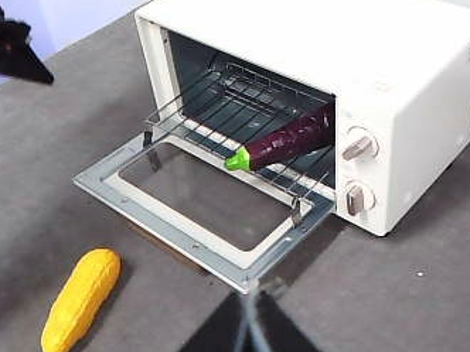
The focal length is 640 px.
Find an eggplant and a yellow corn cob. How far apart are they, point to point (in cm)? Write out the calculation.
Eggplant: pixel (306, 135), depth ≈ 71.1 cm
Yellow corn cob: pixel (95, 273), depth ≈ 69.3 cm
Offset in the image plane ≈ 27.6 cm
Depth offset = 71.1 − 69.3 = 1.8 cm
Total distance = √(offset in the image plane² + depth offset²) = √(27.6² + 1.8²) = 27.7 cm
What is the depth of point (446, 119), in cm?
70.3
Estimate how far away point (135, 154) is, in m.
0.84
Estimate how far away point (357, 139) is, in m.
0.64
